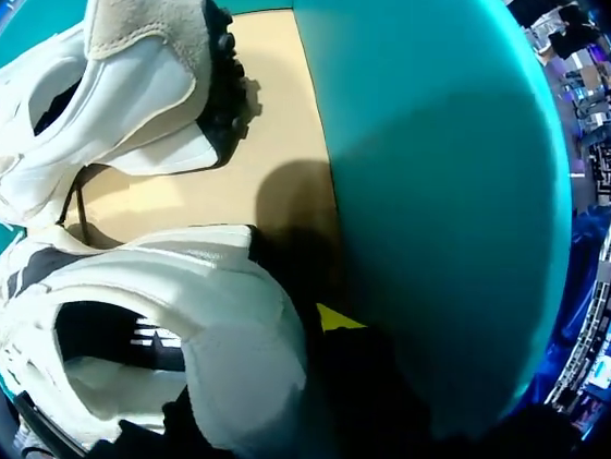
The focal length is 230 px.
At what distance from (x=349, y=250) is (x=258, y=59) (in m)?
0.15

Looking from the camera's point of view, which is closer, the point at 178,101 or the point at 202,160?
the point at 178,101

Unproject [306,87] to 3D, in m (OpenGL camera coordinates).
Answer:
(0.002, 0.099, -0.140)

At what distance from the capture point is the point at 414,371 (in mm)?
69

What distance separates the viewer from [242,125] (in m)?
0.13

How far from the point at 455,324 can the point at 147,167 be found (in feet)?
0.54

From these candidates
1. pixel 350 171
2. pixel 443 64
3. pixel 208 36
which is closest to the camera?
pixel 443 64

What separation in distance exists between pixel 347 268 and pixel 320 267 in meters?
0.02

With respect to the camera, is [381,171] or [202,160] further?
[202,160]

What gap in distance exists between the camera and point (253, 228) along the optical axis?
0.14 meters

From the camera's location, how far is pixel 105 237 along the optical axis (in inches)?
5.29

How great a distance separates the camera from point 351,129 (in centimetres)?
9.7

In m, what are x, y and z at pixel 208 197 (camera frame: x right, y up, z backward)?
(-0.063, 0.020, -0.141)

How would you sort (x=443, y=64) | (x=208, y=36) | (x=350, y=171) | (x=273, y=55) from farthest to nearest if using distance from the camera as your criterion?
(x=273, y=55) → (x=350, y=171) → (x=208, y=36) → (x=443, y=64)

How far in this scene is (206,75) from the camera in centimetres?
7.4

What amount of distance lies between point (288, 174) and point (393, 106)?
9.5cm

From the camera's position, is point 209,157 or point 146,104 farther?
point 209,157

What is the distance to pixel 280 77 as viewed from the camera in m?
0.14

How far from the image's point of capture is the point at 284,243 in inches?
5.85

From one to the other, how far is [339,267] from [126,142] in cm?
14.5

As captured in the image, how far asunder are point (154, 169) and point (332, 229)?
122 mm

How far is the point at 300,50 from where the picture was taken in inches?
5.32

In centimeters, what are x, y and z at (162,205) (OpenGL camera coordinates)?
(-9.8, 1.6, -13.7)
